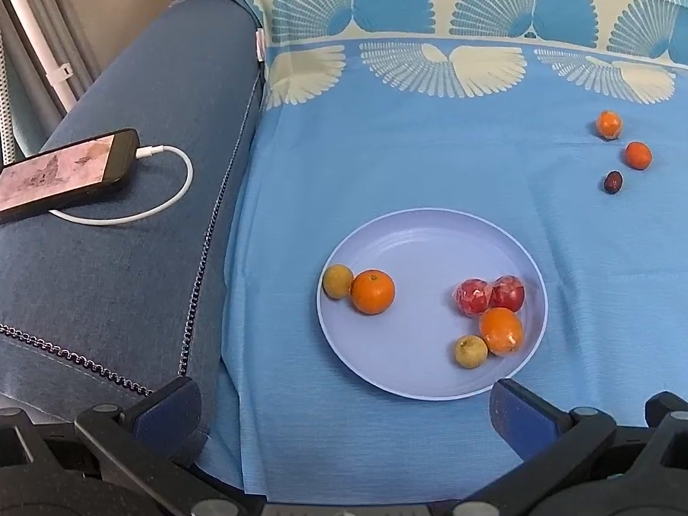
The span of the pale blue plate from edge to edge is 20 centimetres.
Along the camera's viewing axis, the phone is 30 centimetres out.
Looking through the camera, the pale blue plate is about 42 centimetres away.
